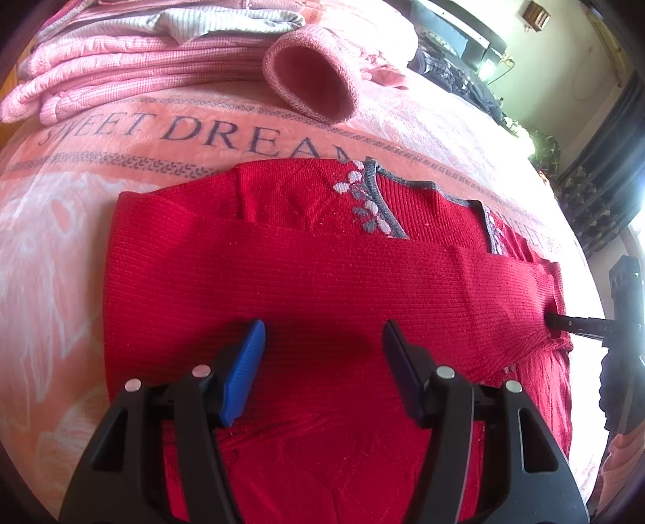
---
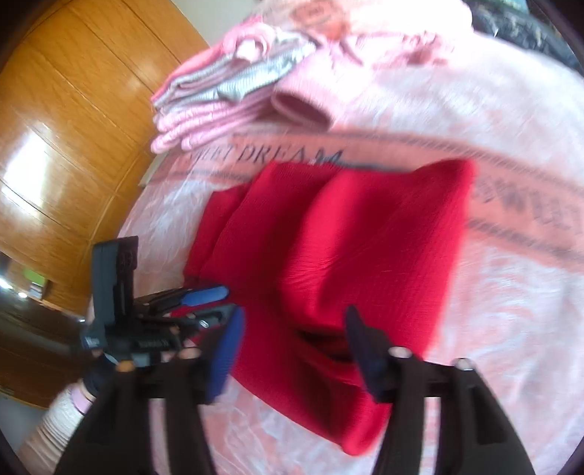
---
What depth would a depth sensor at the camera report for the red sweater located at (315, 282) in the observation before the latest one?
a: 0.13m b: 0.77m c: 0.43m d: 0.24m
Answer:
a
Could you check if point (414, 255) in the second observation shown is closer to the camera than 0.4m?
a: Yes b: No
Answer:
a
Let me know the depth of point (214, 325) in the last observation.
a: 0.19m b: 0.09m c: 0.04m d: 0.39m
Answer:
a
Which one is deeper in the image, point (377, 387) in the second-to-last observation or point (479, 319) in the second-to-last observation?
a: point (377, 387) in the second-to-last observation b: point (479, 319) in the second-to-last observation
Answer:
b
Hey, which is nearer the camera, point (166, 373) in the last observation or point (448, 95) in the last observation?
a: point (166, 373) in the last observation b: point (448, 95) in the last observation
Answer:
a
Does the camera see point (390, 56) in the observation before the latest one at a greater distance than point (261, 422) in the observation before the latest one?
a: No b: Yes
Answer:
b
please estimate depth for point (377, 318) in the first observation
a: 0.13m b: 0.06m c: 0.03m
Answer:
a
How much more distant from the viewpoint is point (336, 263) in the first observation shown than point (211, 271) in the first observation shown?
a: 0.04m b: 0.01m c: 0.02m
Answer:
c
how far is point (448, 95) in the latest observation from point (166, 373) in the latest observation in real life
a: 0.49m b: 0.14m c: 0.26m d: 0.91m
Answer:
a
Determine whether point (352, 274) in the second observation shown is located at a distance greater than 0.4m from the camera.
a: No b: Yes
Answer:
a
